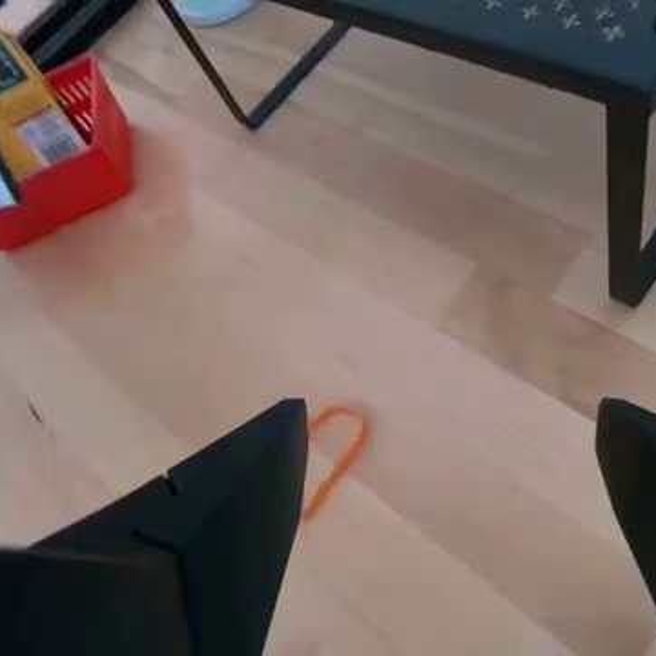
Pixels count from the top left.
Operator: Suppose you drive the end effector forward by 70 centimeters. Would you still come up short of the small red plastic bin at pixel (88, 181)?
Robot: Nope
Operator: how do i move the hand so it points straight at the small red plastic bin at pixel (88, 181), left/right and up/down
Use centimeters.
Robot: To face the small red plastic bin at pixel (88, 181) head-on, the hand should translate 25.0 centimeters left and 0.1 centimeters up.
